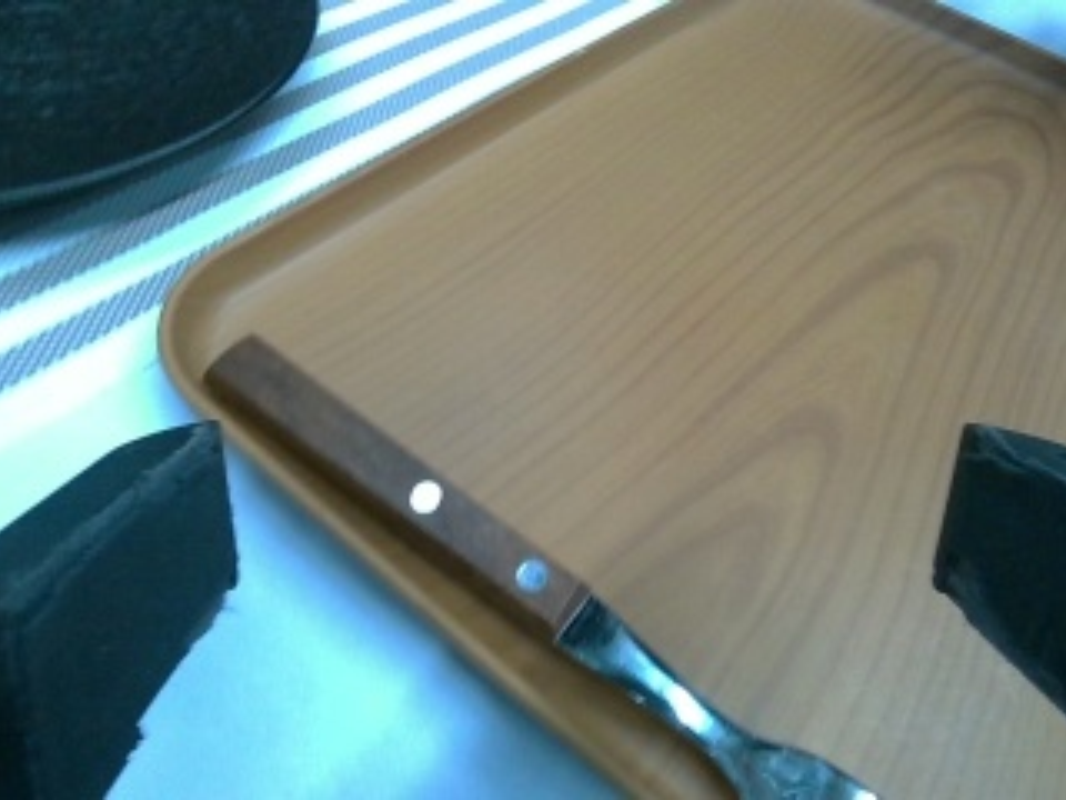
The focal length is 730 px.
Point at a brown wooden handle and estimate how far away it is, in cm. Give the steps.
Location: (258, 381)
Edge pixels: (223, 356), (572, 618)
Size in pixels = sqrt((572 - 223)^2 + (618 - 356)^2) = 436 px
Real size: about 9.8 cm
Depth = focal length * real size / size in pixels = 730 * 9.8 / 436 = 16.4 cm
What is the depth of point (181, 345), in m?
0.173
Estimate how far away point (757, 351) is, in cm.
20.5
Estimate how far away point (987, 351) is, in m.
0.219
